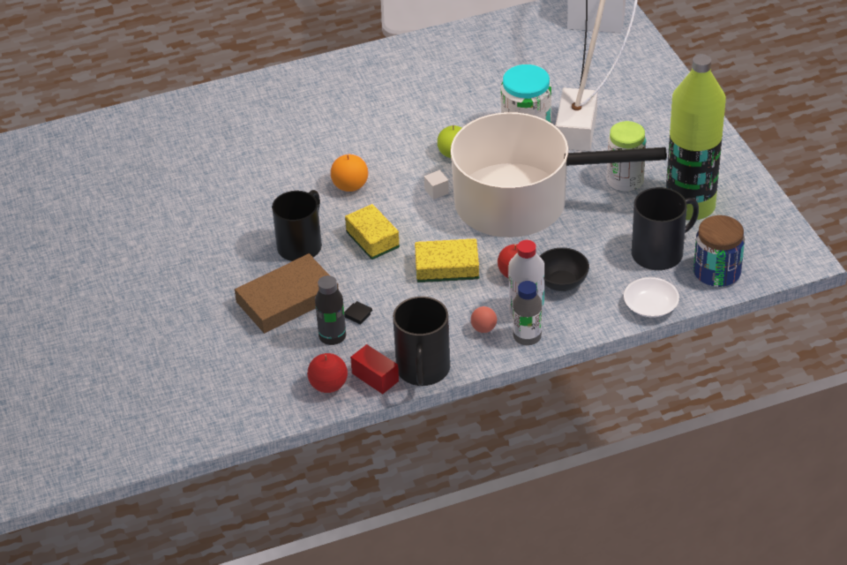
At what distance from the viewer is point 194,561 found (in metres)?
3.94

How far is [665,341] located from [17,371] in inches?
69.40

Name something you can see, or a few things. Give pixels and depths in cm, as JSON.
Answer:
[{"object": "sponge", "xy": [446, 260], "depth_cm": 317.1}, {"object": "bowl", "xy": [651, 297], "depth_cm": 313.3}]

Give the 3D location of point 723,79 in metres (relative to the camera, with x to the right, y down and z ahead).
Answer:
(0.796, -0.536, 5.038)

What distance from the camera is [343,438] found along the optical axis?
13.688 ft

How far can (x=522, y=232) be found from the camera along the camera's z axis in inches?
127.97

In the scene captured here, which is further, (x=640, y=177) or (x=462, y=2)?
(x=462, y=2)

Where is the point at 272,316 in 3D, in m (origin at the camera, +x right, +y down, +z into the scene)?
(-0.246, 0.055, 3.095)

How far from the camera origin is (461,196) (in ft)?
10.66

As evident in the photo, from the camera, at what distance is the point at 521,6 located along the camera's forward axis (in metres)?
3.74

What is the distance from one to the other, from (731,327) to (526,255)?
146.1 centimetres

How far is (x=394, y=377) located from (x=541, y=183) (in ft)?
1.44

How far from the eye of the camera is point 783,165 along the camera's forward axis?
4.78m

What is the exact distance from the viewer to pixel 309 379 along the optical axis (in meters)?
2.99

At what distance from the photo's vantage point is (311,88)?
357.4 cm

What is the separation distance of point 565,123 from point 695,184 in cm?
29.4

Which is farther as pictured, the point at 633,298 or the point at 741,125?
the point at 741,125

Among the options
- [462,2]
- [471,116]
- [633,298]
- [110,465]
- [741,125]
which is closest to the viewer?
[110,465]
